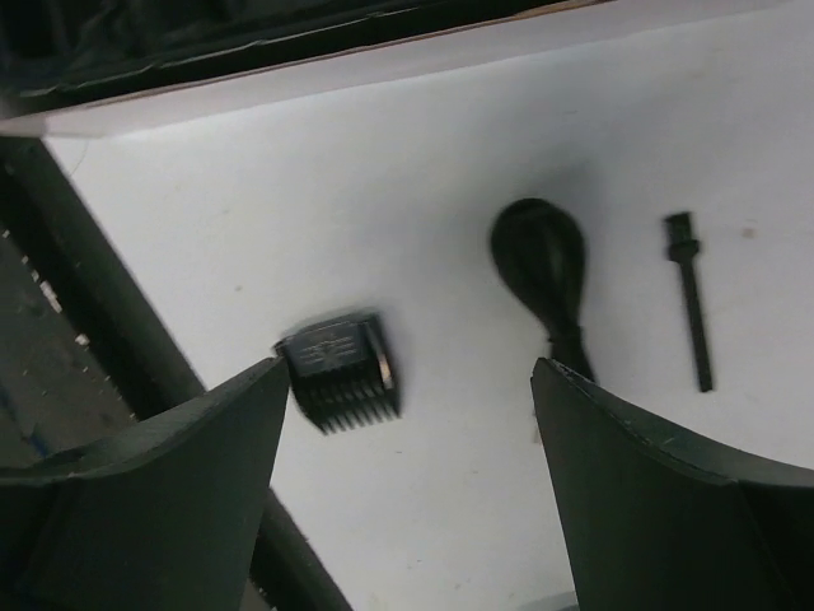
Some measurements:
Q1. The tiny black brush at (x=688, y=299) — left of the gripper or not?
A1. no

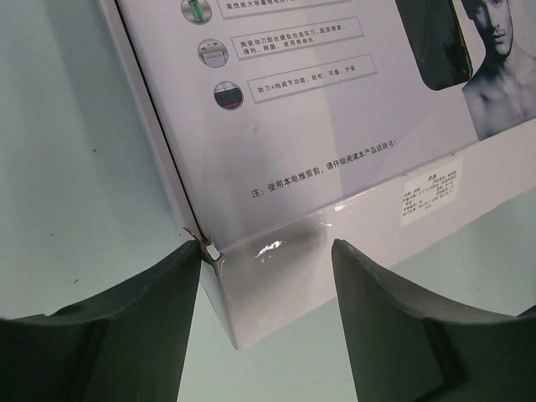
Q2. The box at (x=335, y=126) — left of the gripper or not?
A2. no

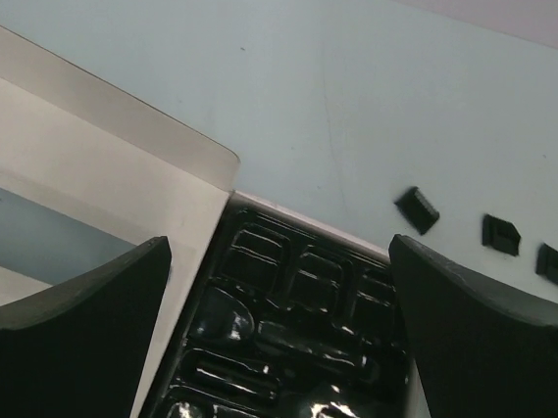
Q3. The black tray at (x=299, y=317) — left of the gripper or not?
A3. no

